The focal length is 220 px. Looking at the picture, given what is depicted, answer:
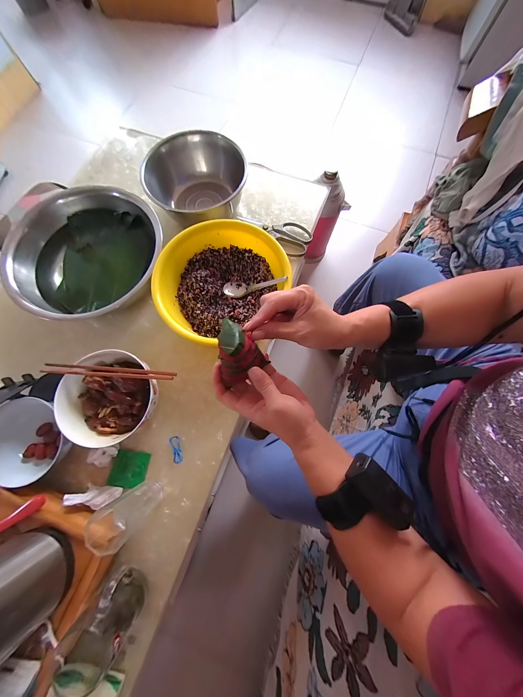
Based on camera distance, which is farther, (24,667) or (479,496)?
(24,667)

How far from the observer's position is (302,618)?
494 mm

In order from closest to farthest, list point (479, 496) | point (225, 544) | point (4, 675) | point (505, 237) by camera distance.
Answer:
point (479, 496)
point (4, 675)
point (505, 237)
point (225, 544)

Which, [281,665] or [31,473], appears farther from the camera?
[281,665]

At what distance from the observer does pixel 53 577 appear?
0.331 metres

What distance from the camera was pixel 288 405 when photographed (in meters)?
0.251

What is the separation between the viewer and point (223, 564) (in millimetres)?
693

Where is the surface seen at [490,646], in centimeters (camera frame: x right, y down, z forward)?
(15.7, 20.4, 15.1)

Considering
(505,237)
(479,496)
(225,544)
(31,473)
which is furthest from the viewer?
(225,544)

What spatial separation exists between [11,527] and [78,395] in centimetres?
21.9

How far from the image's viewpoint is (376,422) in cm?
52.2

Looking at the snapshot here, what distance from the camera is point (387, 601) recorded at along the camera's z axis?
0.210 meters

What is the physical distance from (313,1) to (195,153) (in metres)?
2.236

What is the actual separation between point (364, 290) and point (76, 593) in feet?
2.730

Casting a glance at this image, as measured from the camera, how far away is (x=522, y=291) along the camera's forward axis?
0.752 ft

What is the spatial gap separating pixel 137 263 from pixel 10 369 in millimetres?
371

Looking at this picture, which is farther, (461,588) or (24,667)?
(24,667)

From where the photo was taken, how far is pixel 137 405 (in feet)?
1.423

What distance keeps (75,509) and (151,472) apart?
127mm

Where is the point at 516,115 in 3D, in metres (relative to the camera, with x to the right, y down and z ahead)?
(0.535, -0.488, 0.463)

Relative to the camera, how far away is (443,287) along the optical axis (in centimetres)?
27.1

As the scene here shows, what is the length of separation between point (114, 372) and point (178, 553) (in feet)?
1.183

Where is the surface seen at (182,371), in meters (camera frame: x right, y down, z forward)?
(-0.179, 0.053, 0.502)
